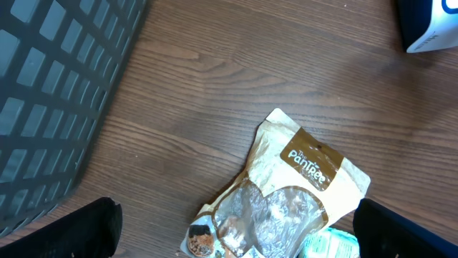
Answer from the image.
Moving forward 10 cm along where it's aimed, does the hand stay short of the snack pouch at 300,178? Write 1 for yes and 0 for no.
1
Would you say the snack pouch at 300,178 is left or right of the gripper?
right
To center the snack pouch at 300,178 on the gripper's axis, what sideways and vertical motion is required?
right 8.8 cm, then down 10.9 cm
